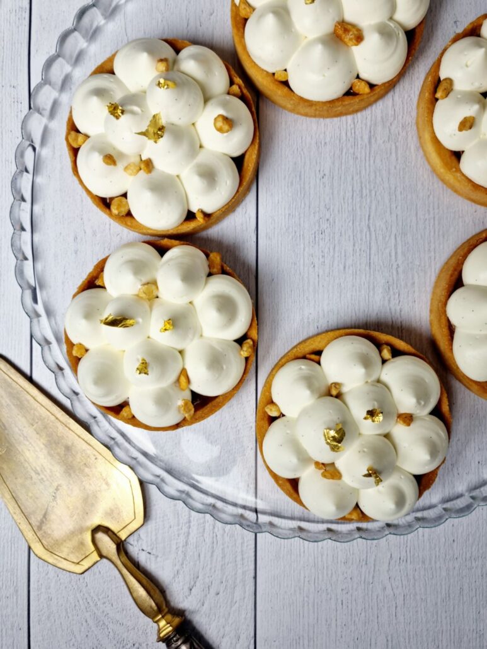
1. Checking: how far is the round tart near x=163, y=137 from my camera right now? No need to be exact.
About 358 millimetres.
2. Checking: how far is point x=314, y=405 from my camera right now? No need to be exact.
About 359 millimetres.
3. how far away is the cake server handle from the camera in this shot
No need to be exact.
About 395 millimetres.
